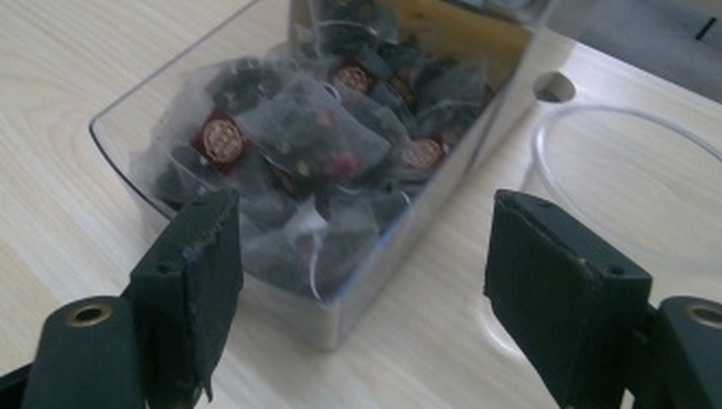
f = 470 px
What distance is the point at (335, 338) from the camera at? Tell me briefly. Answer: Depth: 0.185m.
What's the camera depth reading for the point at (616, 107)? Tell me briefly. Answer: It's roughly 0.350m from the lens.
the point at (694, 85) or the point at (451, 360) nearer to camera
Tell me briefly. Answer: The point at (451, 360) is closer to the camera.
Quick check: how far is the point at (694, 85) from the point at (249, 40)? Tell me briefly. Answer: Straight line: 1.944m.
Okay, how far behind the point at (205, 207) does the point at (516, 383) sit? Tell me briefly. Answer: Estimated 0.112m.
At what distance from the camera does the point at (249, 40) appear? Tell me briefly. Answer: 0.220m or so.
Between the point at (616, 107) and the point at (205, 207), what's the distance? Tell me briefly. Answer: Estimated: 0.342m.
